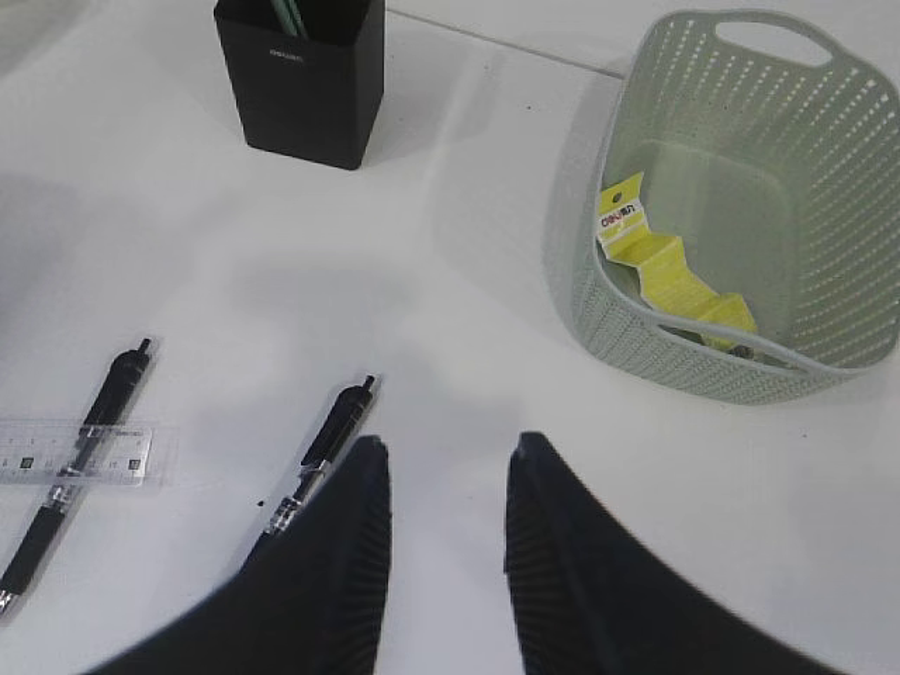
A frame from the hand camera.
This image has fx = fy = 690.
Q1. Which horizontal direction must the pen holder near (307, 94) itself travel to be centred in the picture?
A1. right

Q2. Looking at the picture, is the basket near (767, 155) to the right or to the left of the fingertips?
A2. right

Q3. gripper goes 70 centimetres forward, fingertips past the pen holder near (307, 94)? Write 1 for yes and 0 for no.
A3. 1

